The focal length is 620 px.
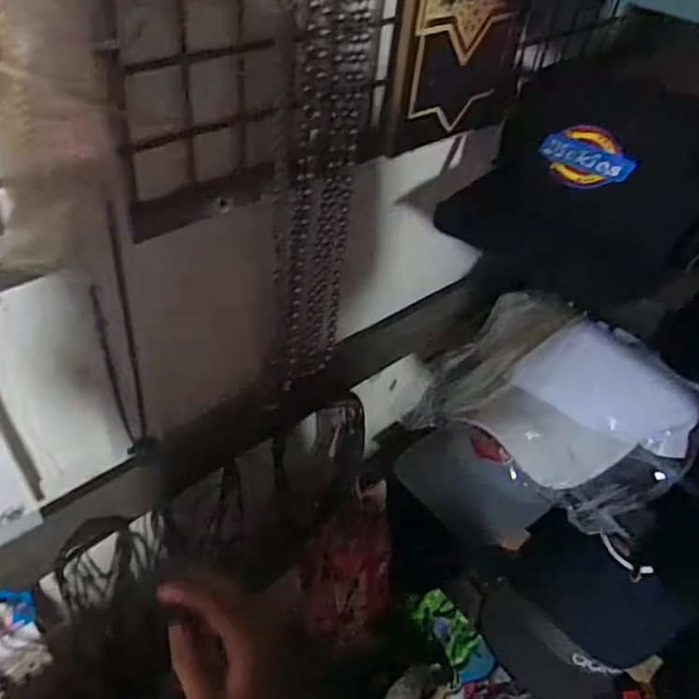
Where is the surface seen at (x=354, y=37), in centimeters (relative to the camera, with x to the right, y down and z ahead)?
(0.2, -19.1, 42.4)

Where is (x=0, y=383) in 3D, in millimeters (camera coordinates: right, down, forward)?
(-217, 25, 374)

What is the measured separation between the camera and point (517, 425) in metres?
0.53

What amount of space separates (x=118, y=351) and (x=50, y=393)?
5.4cm

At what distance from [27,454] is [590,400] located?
458 mm

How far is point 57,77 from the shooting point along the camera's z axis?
12.06 inches

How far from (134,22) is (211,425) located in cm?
28.2

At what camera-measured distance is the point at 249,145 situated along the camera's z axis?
0.41m

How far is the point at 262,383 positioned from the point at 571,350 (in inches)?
10.82

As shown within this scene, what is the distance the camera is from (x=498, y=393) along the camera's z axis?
1.773 feet

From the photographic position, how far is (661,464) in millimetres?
544

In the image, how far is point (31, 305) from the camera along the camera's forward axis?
0.36 meters

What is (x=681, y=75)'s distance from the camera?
23.00 inches

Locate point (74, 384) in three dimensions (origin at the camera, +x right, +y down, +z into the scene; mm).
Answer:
(-184, 27, 403)

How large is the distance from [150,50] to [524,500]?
56.2cm

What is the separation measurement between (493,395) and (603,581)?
0.28 metres

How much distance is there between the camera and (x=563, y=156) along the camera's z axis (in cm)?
47.8

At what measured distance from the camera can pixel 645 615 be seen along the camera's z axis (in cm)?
61.8
